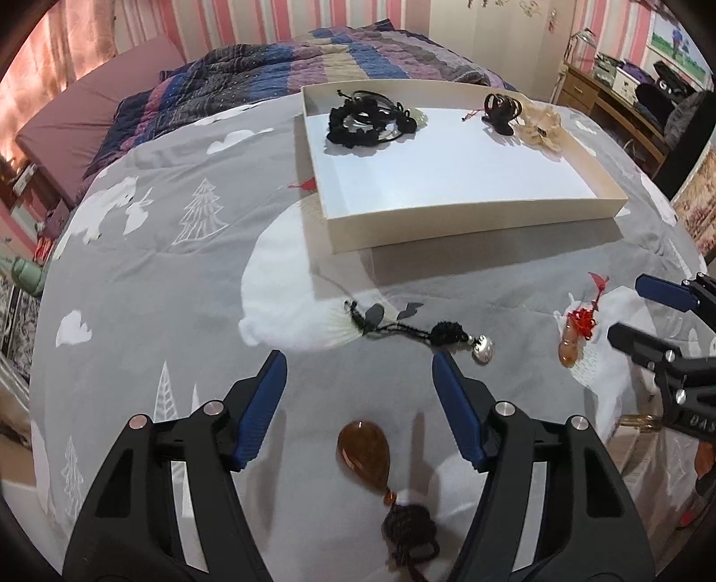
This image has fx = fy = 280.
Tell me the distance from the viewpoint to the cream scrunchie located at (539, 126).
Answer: 25.9 centimeters
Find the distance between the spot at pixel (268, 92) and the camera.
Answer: 83.1 centimeters
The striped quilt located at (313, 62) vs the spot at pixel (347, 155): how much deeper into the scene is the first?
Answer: 78.8 centimeters
